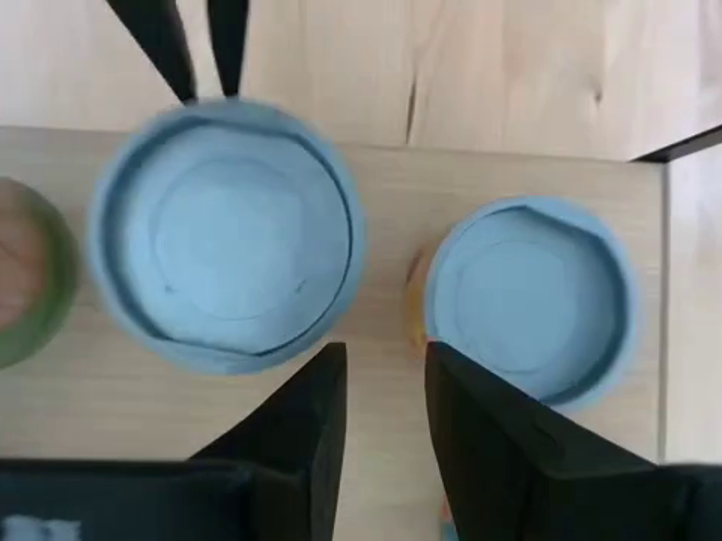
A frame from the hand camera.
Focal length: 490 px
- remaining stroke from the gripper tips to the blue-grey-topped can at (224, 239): 0.018 metres
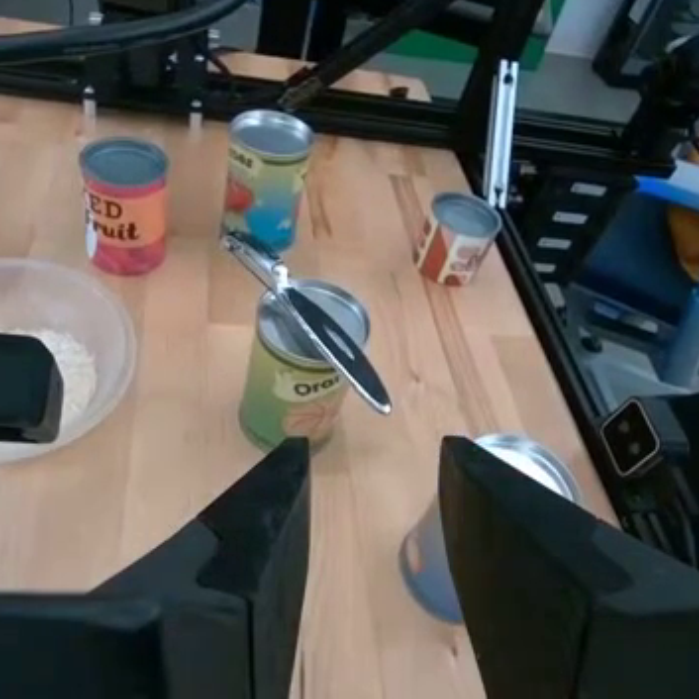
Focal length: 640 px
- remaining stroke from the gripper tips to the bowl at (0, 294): 0.319 metres
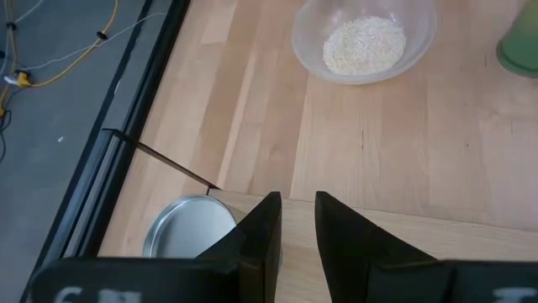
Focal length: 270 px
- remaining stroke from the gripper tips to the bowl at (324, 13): 0.297 metres
